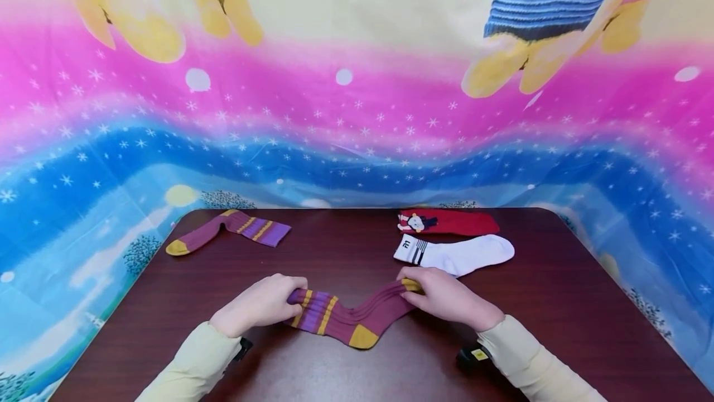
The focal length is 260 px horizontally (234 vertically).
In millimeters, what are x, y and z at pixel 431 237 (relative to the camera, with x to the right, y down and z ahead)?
(183, 94, 614)

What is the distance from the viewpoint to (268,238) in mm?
625

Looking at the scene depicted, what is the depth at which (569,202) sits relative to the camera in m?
0.701

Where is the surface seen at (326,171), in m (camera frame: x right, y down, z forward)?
(-0.057, -0.072, 0.571)

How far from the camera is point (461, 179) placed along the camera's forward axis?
625 millimetres

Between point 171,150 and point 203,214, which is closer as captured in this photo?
point 171,150

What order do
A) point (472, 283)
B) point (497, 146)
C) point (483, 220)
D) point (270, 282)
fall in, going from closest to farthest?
point (270, 282), point (472, 283), point (497, 146), point (483, 220)

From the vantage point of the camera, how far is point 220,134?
50.7cm

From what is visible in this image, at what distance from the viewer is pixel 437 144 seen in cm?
50.1

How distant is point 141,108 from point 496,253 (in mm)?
790

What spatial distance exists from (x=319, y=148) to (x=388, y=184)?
0.177 metres

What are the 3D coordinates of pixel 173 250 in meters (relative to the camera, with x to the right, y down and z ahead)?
(-0.403, 0.124, 0.590)

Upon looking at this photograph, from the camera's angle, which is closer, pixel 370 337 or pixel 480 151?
pixel 370 337

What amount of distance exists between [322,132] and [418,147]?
0.615 feet

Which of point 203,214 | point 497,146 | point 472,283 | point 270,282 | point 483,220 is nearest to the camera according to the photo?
point 270,282

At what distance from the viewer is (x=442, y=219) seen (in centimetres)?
66.3

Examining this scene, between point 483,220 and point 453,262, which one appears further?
point 483,220

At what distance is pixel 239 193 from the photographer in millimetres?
660

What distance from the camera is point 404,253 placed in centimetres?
57.6

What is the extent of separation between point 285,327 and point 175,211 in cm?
44.2

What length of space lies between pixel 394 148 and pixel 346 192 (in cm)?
17.6

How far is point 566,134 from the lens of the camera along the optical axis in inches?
21.65

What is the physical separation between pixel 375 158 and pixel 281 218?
1.073 feet
